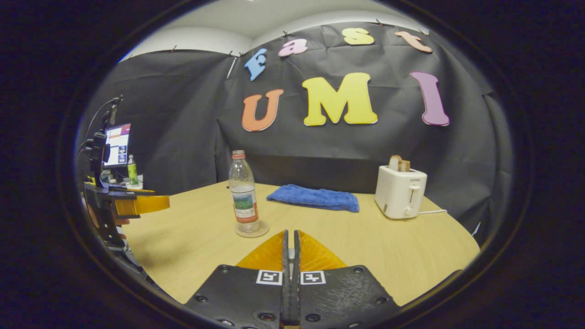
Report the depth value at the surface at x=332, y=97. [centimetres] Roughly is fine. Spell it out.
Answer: sixty-two centimetres
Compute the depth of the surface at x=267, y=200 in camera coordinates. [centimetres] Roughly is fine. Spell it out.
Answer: fifty-seven centimetres
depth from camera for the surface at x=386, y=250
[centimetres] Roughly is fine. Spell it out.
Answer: twenty-two centimetres
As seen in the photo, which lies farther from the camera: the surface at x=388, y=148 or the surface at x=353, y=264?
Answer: the surface at x=388, y=148
